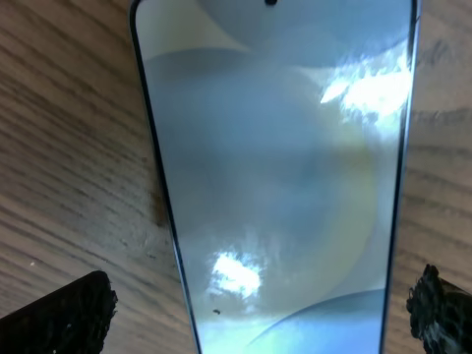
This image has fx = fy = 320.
Are the gripper and the phone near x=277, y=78 aligned to within 40 mm? No
How far must the end effector move forward until its tips are level with the phone? 23 mm
